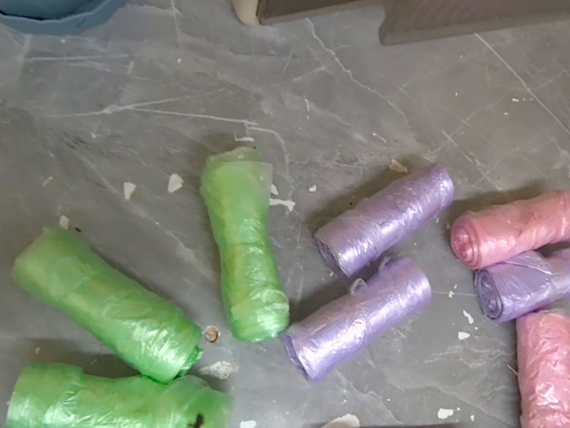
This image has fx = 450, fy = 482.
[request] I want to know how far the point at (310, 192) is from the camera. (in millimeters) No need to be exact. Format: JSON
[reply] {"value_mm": 326}
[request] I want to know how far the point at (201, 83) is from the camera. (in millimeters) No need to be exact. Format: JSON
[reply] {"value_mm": 329}
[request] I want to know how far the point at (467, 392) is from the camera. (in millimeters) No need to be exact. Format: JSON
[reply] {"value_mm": 316}
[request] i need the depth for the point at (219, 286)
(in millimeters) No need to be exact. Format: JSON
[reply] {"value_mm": 298}
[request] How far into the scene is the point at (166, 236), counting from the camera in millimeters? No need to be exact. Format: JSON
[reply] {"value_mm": 299}
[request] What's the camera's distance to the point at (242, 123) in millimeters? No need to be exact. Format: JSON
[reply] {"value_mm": 328}
